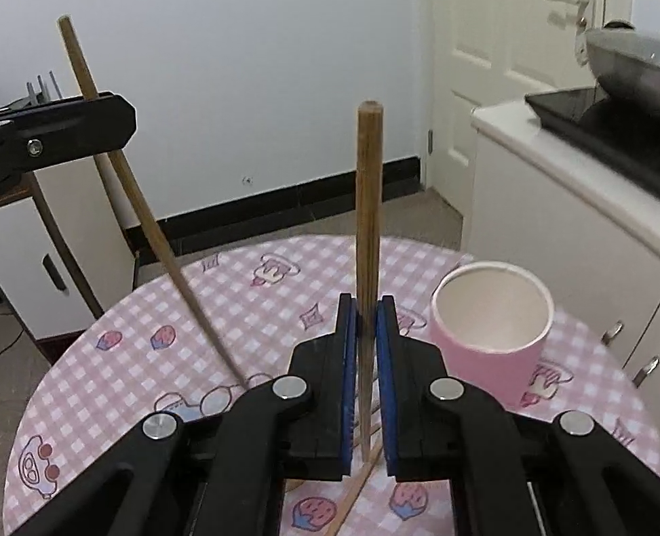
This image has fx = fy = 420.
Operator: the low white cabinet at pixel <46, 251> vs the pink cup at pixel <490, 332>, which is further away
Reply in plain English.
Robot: Depth comparison of the low white cabinet at pixel <46, 251> and the pink cup at pixel <490, 332>: the farther is the low white cabinet.
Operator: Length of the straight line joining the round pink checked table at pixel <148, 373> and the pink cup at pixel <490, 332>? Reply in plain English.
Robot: The straight-line distance between the round pink checked table at pixel <148, 373> and the pink cup at pixel <490, 332> is 0.306 m.
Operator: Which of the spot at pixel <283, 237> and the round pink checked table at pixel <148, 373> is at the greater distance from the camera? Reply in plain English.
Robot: Checking the spot at pixel <283, 237> against the round pink checked table at pixel <148, 373>, the farther from the camera turns out to be the spot at pixel <283, 237>.
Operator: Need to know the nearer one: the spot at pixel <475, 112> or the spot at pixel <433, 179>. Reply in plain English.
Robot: Between the spot at pixel <475, 112> and the spot at pixel <433, 179>, the one more in the foreground is the spot at pixel <475, 112>.
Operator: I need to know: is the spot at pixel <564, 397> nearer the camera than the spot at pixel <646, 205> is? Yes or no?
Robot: Yes.
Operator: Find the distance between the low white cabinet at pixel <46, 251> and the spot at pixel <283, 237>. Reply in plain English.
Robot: The distance from the low white cabinet at pixel <46, 251> to the spot at pixel <283, 237> is 0.957 m.
